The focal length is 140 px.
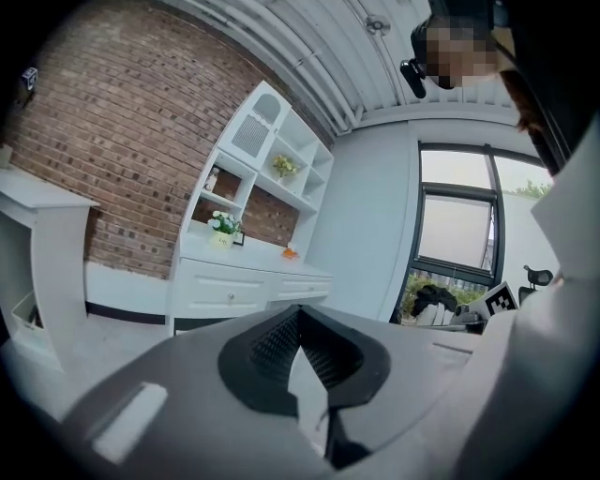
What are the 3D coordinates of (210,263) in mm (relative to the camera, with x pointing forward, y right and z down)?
(421, -296, 92)

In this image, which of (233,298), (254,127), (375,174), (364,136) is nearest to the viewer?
(233,298)

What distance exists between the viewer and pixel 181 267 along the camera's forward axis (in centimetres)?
35.6

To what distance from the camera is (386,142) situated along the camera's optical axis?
138.5 cm

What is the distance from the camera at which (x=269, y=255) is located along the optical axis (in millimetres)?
1037

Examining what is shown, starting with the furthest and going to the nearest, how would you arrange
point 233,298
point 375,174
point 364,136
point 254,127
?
1. point 364,136
2. point 375,174
3. point 254,127
4. point 233,298

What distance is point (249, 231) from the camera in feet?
4.019

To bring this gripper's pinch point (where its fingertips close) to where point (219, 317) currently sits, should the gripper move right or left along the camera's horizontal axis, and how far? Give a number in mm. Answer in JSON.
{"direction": "left", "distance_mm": 314}

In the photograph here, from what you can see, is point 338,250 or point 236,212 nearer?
point 236,212

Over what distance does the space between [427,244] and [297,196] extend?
55.16 inches

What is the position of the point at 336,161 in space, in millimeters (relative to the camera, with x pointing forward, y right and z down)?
(1749, 492, -1011)

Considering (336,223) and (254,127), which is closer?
(254,127)

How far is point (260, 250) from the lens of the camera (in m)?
1.107

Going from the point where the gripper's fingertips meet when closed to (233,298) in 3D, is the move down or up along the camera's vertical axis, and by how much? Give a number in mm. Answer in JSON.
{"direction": "down", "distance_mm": 190}

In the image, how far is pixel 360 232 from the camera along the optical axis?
1.322 metres

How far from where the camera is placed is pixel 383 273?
1105 millimetres

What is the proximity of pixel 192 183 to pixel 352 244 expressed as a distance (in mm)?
1443

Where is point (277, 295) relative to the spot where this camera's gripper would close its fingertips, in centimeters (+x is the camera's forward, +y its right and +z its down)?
(55.4, -11.5, 24.0)

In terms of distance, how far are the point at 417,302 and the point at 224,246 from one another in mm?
1591

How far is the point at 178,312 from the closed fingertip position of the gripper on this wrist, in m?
0.516

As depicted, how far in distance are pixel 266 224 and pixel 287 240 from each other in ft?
1.098

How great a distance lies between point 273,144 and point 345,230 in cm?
103.2

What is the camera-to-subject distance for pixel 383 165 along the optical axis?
4.420 feet

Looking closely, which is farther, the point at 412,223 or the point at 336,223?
the point at 336,223

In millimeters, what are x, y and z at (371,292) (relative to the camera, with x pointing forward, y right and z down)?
(1119, 634, 490)

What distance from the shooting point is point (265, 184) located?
1032mm

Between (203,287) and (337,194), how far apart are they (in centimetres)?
155.6
